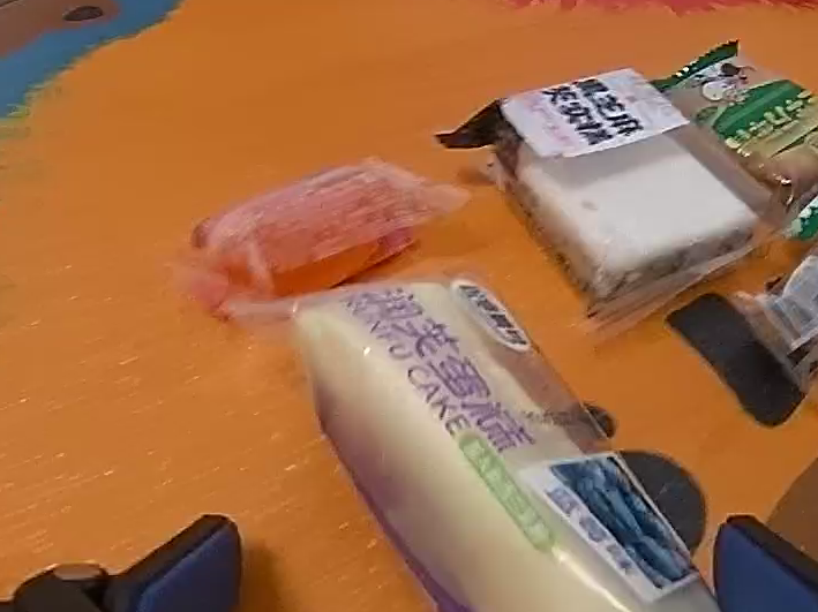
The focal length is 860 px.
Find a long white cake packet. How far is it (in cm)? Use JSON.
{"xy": [488, 477], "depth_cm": 13.6}
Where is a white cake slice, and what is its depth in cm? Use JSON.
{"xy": [627, 201], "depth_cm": 21.4}
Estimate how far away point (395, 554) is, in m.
0.17
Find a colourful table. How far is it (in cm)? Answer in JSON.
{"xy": [50, 293], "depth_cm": 20.6}
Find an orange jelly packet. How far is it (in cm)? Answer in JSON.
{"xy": [315, 235], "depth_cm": 20.4}
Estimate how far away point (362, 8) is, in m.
0.33
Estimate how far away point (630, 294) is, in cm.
20.8
